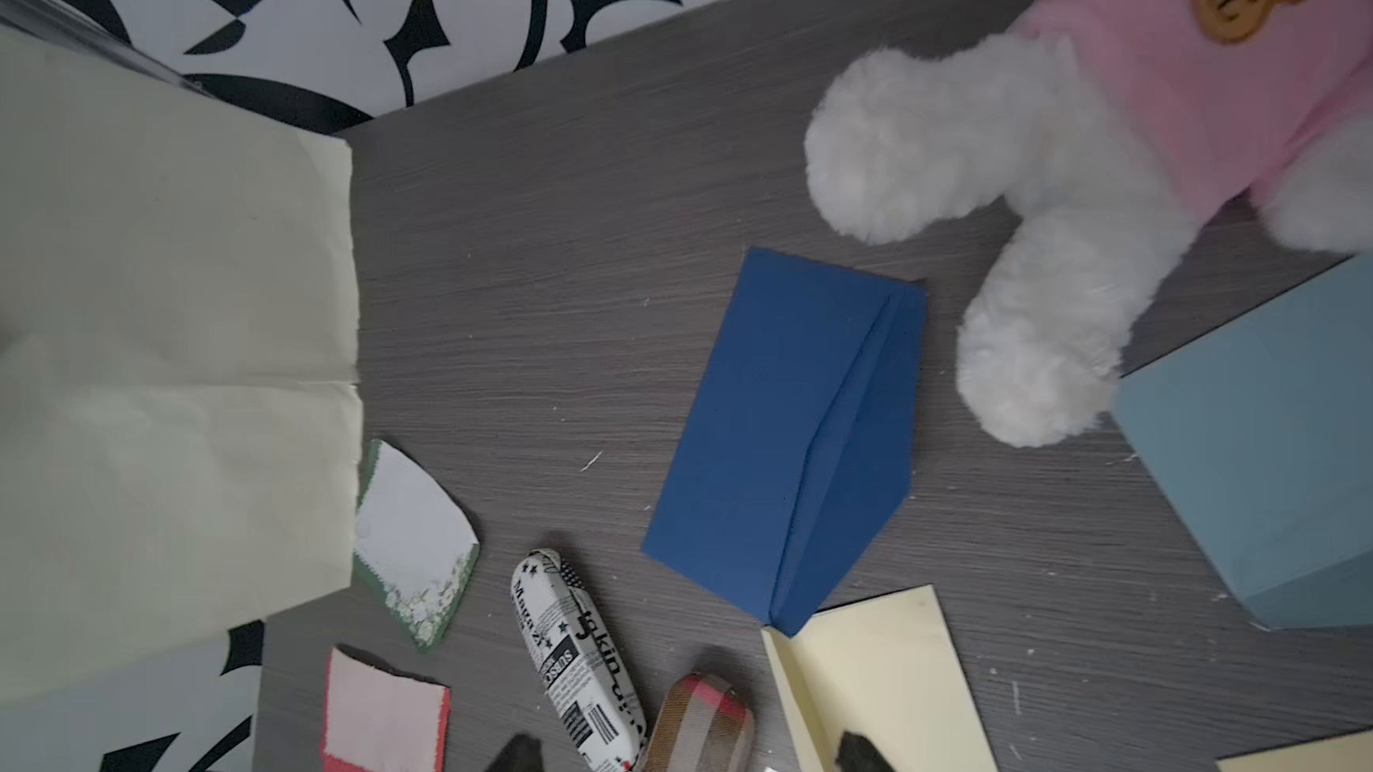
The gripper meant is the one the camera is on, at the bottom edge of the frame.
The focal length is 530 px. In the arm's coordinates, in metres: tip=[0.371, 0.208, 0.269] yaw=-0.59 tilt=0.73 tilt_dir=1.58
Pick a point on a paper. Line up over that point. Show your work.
Paper: pixel (786, 487)
Spot straight below the gripper: (891, 598)
Offset right in the image ≈ -0.063 m
Offset up in the image ≈ 0.064 m
Image right, in the arm's axes = (cos(yaw), sin(yaw)) = (cos(-0.59), sin(-0.59)) = (0.831, -0.556)
Image up, in the arm's axes = (-sin(yaw), cos(yaw)) = (0.556, 0.831)
Move = offset right × image right + offset up × image up = -0.063 × (0.831, -0.556) + 0.064 × (0.556, 0.831) = (-0.017, 0.088) m
Goal = tip + move = (0.371, 0.208) + (-0.017, 0.088) = (0.354, 0.296) m
Distance to move = √((-0.017)² + 0.088²) = 0.090 m
Already lined up (within 0.02 m)? 0.090 ≥ 0.02, so no
